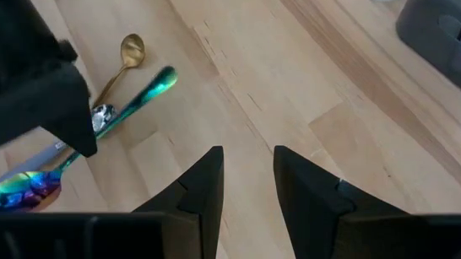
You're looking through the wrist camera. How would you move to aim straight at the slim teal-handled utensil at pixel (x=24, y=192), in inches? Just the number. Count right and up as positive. [-9.2, -5.4]
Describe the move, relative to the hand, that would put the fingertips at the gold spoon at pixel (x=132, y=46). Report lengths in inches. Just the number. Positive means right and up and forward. [-4.9, 0.4, 9.3]
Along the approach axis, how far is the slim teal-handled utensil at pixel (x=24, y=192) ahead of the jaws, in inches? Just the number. 6.0
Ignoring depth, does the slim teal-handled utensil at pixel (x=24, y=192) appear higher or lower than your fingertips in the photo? lower
